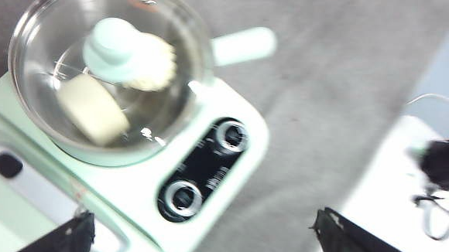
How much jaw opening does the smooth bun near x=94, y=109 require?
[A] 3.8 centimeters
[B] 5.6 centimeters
A

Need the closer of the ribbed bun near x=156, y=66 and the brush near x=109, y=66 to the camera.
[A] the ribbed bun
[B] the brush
B

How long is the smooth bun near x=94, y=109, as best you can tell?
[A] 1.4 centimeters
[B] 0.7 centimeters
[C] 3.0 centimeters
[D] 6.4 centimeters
D

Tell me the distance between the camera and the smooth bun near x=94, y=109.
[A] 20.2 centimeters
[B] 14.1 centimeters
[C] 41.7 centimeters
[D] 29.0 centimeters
D

